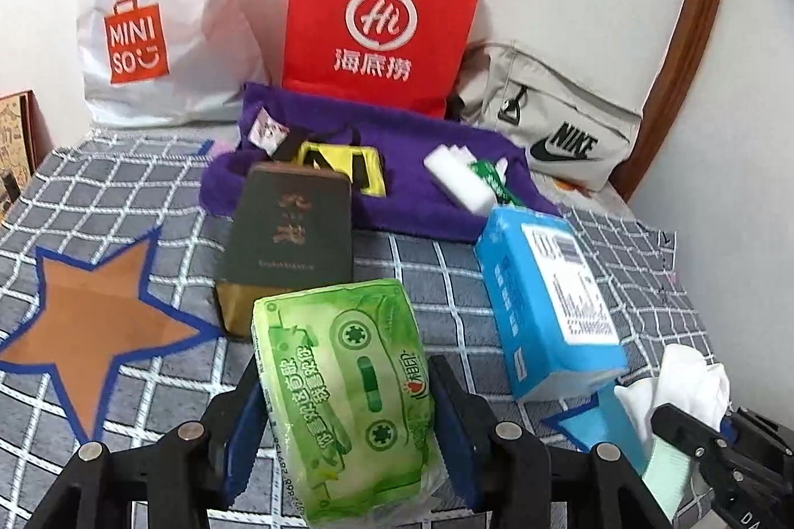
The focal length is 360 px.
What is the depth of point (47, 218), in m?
0.256
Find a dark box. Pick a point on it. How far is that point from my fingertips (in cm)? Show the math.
Where the fingertips would meet: at (347, 365), depth ≈ 13.1 cm
Dark box: at (291, 242), depth ≈ 20.7 cm
Forward = object depth − fingertip depth = 20.7 − 13.1 = 7.6 cm
Right of the fingertips ≈ -3.3 cm
Down from the fingertips ≈ -5.3 cm
Distance = √(forward² + right² + down²) = √(7.6² + (-3.3)² + (-5.3)²) = 9.8 cm
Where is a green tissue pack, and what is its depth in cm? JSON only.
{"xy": [349, 391], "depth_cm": 9.7}
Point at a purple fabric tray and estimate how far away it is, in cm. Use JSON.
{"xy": [412, 172], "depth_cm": 39.2}
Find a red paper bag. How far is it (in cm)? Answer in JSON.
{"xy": [384, 17], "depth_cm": 34.3}
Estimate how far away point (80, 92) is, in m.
0.461
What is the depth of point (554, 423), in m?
0.217
